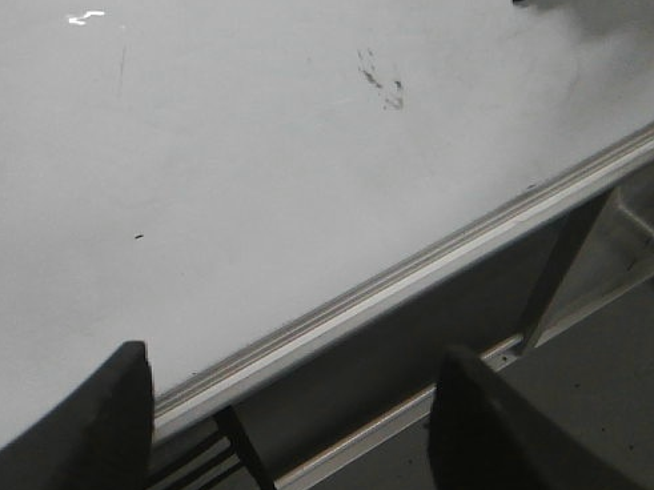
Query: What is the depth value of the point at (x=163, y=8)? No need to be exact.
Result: 22 centimeters
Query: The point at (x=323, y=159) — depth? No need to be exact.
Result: 26 centimeters
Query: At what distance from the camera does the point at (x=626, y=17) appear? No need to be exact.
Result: 30 centimeters
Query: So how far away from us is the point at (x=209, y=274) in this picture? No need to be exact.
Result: 26 centimeters
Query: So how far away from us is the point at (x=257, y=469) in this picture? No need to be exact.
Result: 54 centimeters
